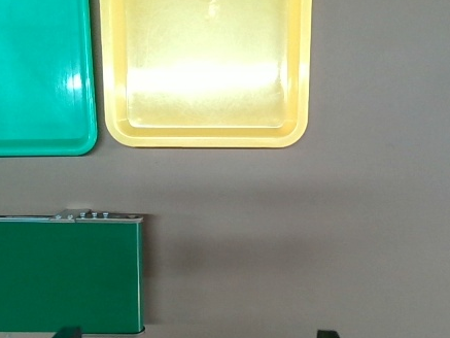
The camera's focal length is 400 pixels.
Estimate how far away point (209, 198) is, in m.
0.564
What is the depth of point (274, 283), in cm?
58.7
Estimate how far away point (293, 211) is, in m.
0.570
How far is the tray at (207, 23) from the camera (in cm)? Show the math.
Physical span: about 26.5 cm
Opposite edges: (102, 46), (309, 46)
Span in the image = 309 - 102 = 207 px
Depth = focal length * physical span / span in the image = 400 * 26.5 / 207 = 51.2 cm
